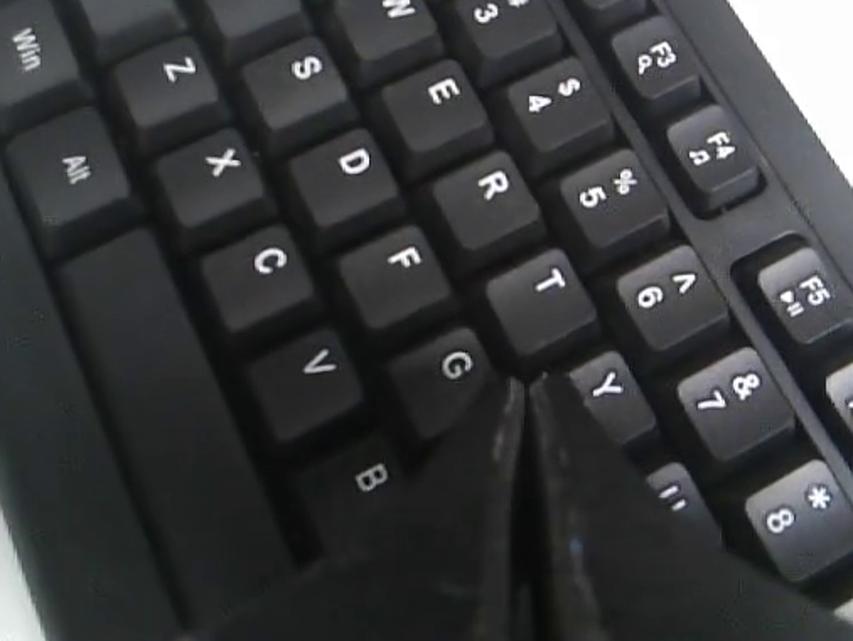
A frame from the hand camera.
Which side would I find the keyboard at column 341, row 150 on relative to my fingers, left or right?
Left

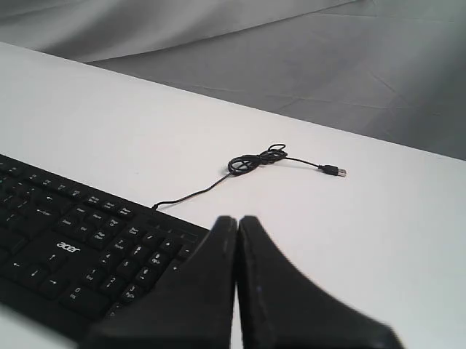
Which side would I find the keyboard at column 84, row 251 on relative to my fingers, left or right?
Left

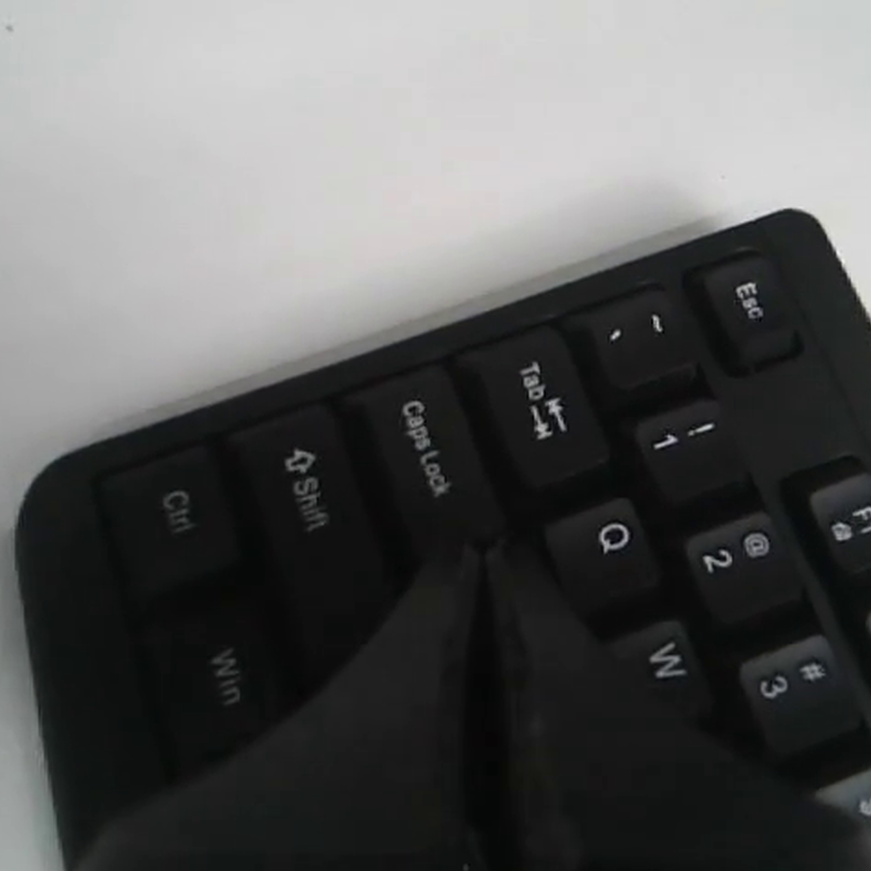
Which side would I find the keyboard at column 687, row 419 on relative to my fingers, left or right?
Right

